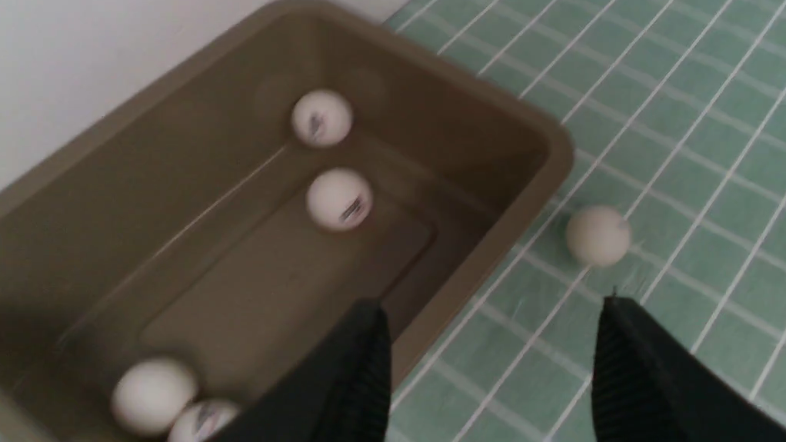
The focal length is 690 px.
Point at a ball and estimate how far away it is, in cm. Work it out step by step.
Pixel: (597, 235)
Edge pixels: (565, 236), (630, 236)
Size in the image = 630 - 565 = 65 px
Real size ≈ 4.1 cm
Distance = focal length * real size / size in the image = 690 * 4.1 / 65 = 43.5 cm
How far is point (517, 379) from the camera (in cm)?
41.2
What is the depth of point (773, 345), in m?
0.434
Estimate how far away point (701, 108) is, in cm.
56.0
